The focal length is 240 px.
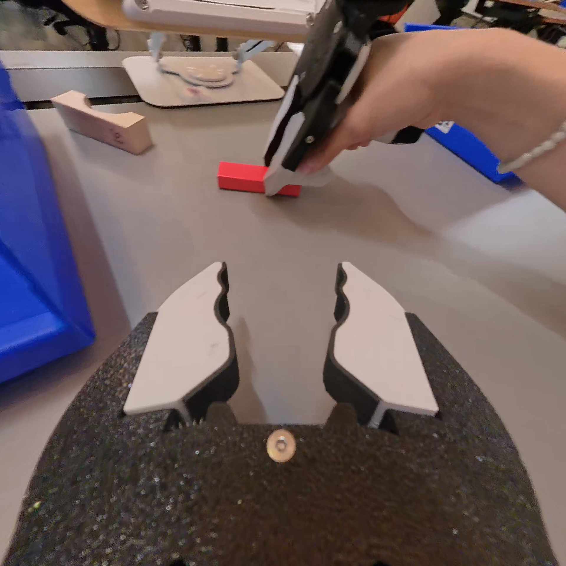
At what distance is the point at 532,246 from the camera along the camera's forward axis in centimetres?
29.1

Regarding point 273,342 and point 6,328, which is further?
point 273,342

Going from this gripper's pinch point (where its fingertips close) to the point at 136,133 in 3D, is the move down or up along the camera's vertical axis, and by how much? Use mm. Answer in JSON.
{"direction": "up", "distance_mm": 152}

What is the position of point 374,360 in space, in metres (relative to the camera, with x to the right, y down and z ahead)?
(0.027, 0.023, 0.071)

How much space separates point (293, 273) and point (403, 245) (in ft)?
0.434

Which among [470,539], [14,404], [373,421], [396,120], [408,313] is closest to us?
[470,539]

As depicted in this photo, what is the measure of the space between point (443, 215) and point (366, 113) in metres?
0.192

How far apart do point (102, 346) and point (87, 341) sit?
35mm

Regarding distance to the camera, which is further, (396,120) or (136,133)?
(136,133)

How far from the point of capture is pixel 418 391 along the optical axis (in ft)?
0.208

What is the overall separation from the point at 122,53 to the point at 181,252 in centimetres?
44.6

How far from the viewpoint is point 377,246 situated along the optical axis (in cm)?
25.2

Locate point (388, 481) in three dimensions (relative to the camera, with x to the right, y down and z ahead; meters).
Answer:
(0.020, 0.037, 0.044)

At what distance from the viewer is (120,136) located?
25.4cm

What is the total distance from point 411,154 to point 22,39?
3248 millimetres

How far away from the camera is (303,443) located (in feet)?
0.162

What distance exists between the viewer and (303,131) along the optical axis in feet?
0.581

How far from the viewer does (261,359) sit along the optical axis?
6.77 inches

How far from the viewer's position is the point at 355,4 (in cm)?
14.0

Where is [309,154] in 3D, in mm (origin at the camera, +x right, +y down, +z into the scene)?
(23, -113, 208)

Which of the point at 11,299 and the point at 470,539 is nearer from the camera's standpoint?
the point at 470,539

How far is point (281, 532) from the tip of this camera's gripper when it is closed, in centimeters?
11.6

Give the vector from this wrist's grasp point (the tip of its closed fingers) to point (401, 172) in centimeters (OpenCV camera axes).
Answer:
(16.9, -14.6, 19.4)

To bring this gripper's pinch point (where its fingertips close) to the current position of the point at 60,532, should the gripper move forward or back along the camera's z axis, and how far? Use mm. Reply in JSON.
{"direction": "back", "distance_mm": 102}

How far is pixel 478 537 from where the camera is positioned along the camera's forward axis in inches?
1.50

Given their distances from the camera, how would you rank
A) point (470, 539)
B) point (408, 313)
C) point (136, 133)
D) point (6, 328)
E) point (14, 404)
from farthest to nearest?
point (136, 133), point (14, 404), point (6, 328), point (408, 313), point (470, 539)

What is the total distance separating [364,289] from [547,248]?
1.149 ft
